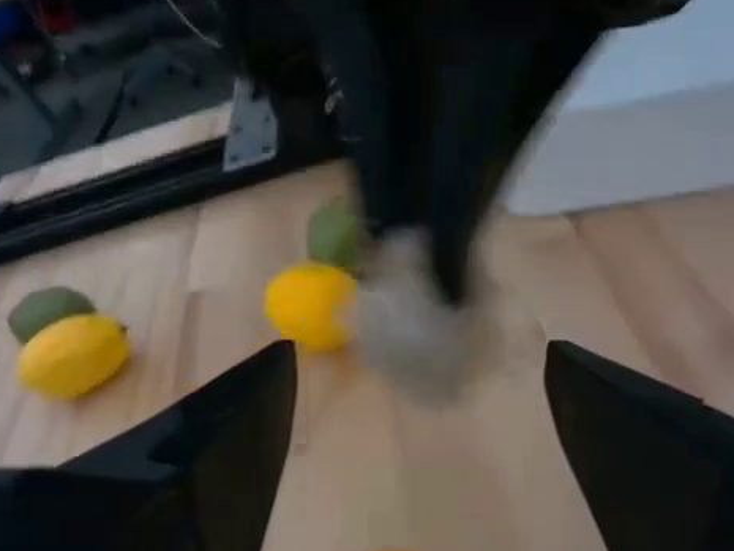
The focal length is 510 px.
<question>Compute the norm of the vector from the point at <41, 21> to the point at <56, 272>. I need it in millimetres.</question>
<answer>3323 mm</answer>
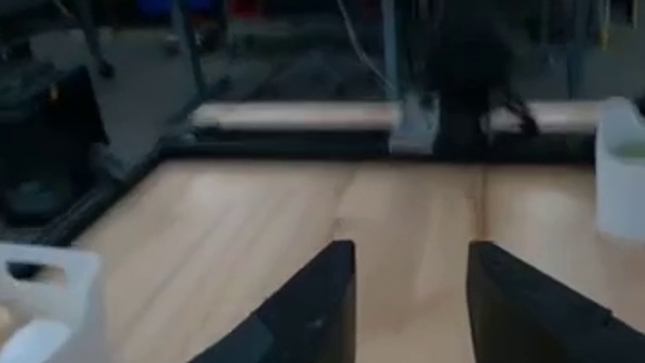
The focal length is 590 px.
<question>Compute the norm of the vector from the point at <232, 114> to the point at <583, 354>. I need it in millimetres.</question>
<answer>801 mm</answer>
